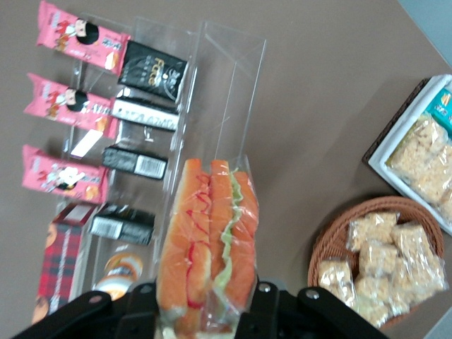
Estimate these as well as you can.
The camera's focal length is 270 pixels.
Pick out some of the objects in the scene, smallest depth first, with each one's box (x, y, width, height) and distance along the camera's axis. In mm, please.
black small box: [112, 96, 67, 35], 306 mm
black small box: [102, 145, 65, 34], 311 mm
black small box: [89, 205, 66, 40], 331 mm
pink snack packet: [37, 0, 93, 76], 346 mm
red plaid box: [32, 203, 64, 120], 349 mm
pink snack packet: [24, 73, 95, 65], 356 mm
pink snack packet: [22, 145, 86, 59], 372 mm
clear acrylic display rack: [30, 14, 236, 285], 465 mm
brown wicker basket: [308, 196, 136, 131], 496 mm

